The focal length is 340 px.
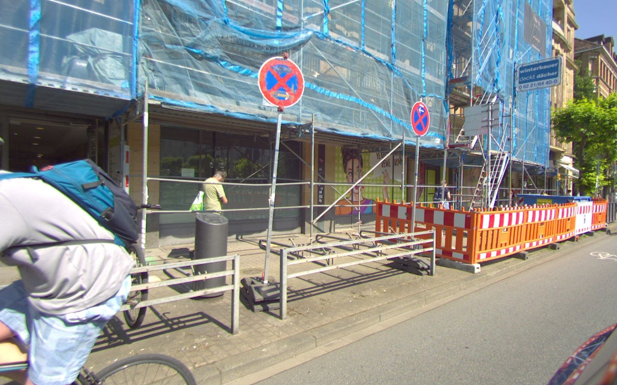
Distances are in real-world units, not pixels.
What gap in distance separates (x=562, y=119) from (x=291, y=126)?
1839 cm

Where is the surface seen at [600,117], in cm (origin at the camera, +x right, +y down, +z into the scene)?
(1463, -364, 1698)

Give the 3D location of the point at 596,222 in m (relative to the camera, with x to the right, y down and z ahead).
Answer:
(10.04, 1.00, 11.83)

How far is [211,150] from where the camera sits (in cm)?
812

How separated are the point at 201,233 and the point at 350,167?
7.65 metres

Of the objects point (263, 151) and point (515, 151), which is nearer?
point (263, 151)

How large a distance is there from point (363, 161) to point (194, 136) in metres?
5.85

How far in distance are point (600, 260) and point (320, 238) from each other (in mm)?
6323

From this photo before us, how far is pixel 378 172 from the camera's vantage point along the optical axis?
12106mm

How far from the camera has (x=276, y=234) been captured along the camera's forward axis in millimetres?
9276

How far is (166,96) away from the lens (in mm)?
5334

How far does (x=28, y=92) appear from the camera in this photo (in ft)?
14.6

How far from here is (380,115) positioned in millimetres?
8603

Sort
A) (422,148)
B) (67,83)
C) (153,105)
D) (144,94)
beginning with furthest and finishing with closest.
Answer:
(422,148), (153,105), (144,94), (67,83)

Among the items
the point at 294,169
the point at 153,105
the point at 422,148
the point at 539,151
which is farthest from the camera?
the point at 539,151

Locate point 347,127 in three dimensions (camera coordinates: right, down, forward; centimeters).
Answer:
(91, -146, 793)

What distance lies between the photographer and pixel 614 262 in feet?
24.2

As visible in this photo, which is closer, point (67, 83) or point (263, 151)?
point (67, 83)

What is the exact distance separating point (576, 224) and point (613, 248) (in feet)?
3.43

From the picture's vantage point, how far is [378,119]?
8.57 m

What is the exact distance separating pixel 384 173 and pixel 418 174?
46.8 inches

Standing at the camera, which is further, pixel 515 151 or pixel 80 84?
pixel 515 151

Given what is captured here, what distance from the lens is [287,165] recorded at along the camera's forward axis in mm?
9601
